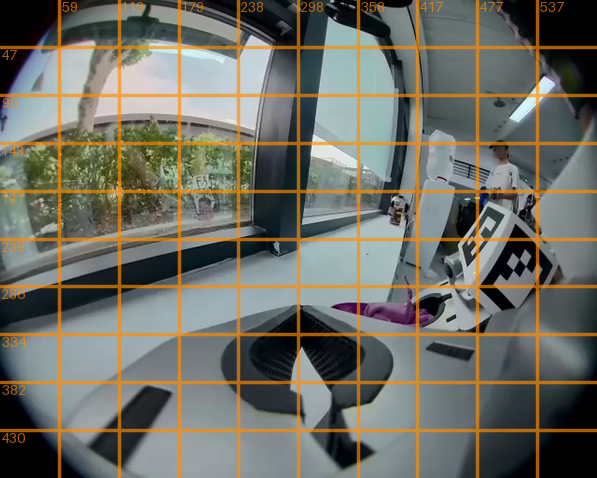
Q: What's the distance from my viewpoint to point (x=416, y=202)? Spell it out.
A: Seventy-eight inches
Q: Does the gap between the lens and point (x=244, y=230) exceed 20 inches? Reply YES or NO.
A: NO
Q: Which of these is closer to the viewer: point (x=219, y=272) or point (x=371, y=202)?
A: Point (x=219, y=272)
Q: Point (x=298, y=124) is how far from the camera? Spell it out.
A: Ten inches
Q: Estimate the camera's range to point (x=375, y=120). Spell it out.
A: Thirty-three inches
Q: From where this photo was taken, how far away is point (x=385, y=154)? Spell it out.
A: Forty-nine inches
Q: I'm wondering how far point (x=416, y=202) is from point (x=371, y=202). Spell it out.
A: Fifty-nine inches
